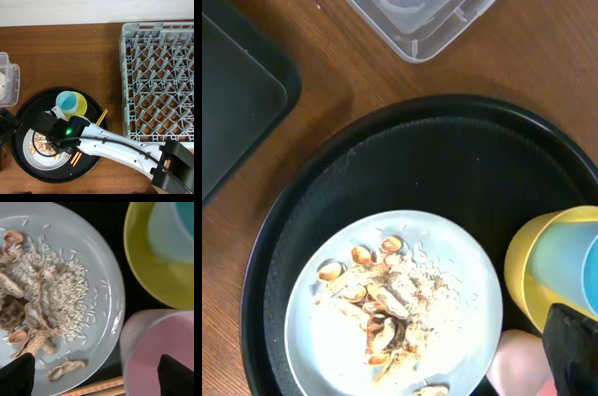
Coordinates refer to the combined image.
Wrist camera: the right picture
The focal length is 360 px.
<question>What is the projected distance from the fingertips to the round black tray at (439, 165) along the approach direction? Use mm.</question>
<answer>226 mm</answer>
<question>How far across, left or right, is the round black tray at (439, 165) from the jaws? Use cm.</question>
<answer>Right 5.8 cm</answer>
